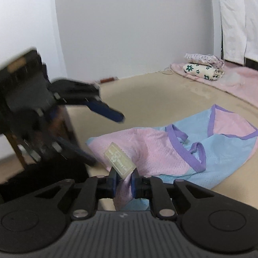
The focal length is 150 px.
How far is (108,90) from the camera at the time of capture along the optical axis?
1.614 ft

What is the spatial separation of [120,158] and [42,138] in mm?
109

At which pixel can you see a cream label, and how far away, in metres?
(119, 161), 0.120 metres

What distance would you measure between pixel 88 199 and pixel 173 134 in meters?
0.193

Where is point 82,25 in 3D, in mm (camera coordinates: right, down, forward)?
(-161, -375, 419)

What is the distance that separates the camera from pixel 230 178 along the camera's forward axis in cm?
17.6

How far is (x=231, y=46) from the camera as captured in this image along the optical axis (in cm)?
51.6

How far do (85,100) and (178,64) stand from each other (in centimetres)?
63.8

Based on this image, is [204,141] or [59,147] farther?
[204,141]

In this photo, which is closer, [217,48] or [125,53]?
[125,53]

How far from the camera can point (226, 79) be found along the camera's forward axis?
0.468 meters

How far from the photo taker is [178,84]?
1.628 feet

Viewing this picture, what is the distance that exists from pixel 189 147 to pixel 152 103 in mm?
183

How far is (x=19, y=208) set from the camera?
4.5 cm

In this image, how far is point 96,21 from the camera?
0.433m

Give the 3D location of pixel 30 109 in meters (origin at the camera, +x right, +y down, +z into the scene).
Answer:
(-0.131, -0.027, 0.167)

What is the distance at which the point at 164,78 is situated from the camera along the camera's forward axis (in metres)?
0.571

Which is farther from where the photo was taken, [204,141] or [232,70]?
[232,70]
